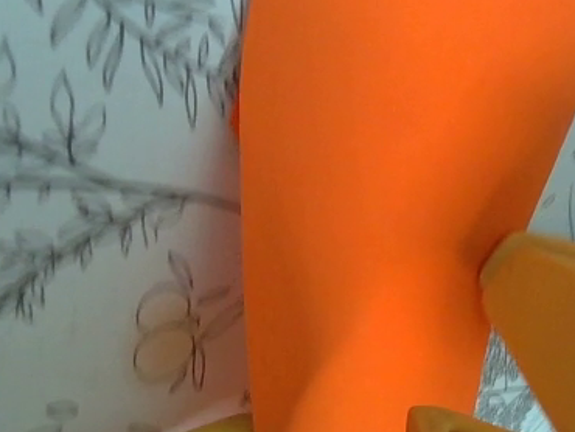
Question: Which is at less depth: the paper seen at (440, 72) or the point at (94, 148)?
A. the paper seen at (440, 72)
B. the point at (94, 148)
Answer: B.

Question: Is the point at (571, 145) more than 9 cm from where the picture was taken?
A. No
B. Yes
Answer: B.

Question: What's the camera's distance to the point at (491, 216)?
A. 14 cm
B. 30 cm
Answer: A.

